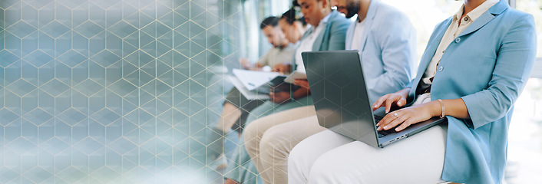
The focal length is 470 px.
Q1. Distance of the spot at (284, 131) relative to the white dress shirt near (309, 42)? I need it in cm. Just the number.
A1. 42.2

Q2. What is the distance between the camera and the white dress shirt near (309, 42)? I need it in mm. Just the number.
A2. 2162

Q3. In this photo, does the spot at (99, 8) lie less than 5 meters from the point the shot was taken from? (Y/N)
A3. Y

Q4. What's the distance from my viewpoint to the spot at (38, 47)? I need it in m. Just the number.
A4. 2.106

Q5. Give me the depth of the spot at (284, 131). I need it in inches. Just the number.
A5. 84.0

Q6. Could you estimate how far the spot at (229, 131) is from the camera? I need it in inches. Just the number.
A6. 87.3

